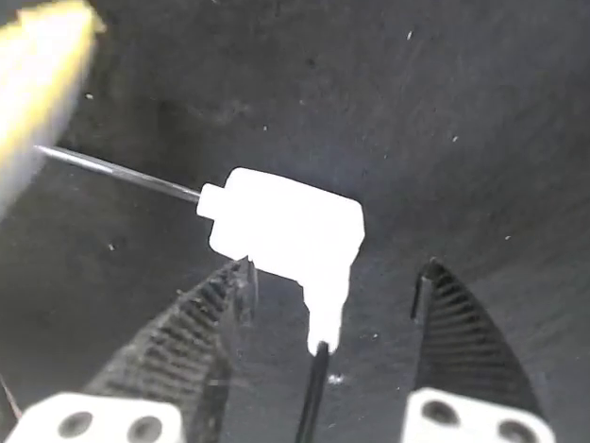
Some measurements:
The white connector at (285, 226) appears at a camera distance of 143 millimetres.
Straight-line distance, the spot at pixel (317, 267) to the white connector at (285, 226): 18 millimetres.
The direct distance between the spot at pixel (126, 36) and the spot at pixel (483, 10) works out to 110 millimetres.
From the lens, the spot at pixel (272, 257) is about 146 millimetres away.
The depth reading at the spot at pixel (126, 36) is 134 millimetres.
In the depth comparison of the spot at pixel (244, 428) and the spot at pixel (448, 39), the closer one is the spot at pixel (448, 39).
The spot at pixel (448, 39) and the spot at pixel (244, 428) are 194 millimetres apart.
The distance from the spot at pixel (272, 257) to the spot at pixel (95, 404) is 78 millimetres.
